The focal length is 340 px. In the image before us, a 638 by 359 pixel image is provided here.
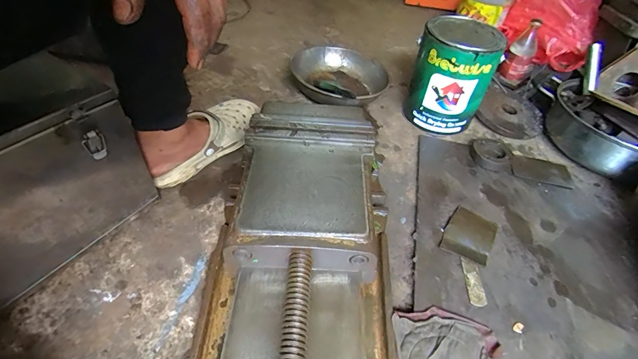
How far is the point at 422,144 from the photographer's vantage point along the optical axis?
2.418 ft

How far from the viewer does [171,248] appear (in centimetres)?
53.9

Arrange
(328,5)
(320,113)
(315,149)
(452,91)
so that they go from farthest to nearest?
(328,5), (452,91), (320,113), (315,149)

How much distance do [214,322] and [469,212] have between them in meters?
0.449

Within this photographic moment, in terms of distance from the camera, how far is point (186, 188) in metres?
0.628

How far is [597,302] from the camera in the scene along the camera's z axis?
0.502 m

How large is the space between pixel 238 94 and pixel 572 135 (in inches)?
30.72

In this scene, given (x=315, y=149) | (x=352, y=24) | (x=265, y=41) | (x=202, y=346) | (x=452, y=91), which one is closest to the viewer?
(x=202, y=346)

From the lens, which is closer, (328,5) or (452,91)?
(452,91)

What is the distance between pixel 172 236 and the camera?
1.816 ft

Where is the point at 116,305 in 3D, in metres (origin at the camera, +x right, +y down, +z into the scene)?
(-0.274, 0.170, 0.474)

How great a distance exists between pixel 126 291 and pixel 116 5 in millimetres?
398

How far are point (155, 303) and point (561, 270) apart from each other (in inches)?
24.28

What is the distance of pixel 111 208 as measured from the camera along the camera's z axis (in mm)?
525

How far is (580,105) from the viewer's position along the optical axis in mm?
718

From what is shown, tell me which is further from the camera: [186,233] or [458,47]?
[458,47]

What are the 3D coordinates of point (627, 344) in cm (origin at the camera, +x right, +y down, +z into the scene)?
(43.2, 23.0, 46.3)

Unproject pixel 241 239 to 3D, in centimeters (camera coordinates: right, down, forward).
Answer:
(-9.0, 7.0, 40.3)

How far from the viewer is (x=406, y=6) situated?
143.6 cm

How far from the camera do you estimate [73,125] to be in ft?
1.377

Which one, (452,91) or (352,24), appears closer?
(452,91)

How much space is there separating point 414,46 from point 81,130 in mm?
979

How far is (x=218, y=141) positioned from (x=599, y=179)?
0.777m
